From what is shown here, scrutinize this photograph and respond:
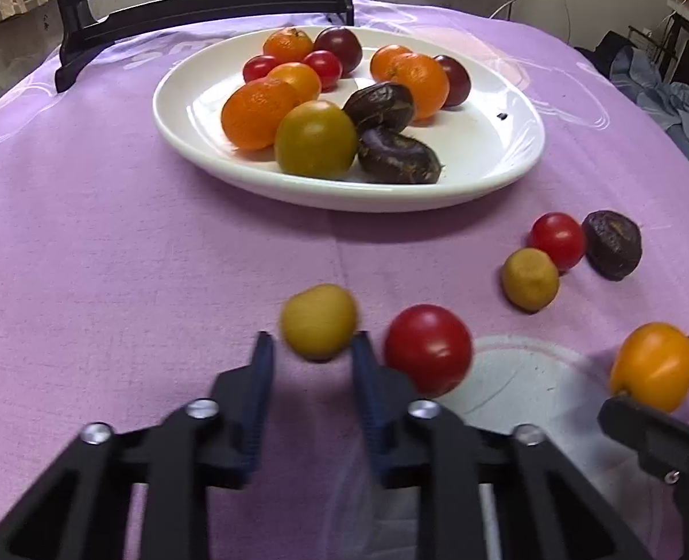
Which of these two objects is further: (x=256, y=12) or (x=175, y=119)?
(x=256, y=12)

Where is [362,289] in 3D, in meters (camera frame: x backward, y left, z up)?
(-0.144, -0.007, -0.004)

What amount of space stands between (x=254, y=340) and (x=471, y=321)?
8.8cm

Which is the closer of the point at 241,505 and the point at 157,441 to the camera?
the point at 157,441

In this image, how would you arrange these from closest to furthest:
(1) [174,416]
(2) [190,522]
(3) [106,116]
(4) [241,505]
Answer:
(2) [190,522] < (1) [174,416] < (4) [241,505] < (3) [106,116]

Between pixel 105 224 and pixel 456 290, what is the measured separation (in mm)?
175

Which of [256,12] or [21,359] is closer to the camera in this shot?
[21,359]

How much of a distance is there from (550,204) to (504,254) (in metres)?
0.067

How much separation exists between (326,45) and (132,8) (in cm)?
28.3

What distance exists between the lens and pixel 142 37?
32.1cm

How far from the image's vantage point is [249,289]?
0.459ft

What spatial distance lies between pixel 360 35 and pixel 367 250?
241 millimetres

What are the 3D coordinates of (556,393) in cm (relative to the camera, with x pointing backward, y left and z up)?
(-12.4, -8.9, -4.8)

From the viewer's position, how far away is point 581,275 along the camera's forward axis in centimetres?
16.1

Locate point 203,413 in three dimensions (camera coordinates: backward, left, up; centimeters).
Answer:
(-7.6, 3.3, -3.3)

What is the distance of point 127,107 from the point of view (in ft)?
0.709

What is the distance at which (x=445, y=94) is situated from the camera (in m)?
0.197

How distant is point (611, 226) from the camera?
0.158m

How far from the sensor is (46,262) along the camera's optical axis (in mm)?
133

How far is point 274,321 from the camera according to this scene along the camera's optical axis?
0.437 feet

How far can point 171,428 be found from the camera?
0.069 meters

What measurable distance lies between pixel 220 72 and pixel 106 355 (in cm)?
22.2

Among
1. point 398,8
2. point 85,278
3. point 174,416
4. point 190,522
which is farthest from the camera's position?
point 398,8
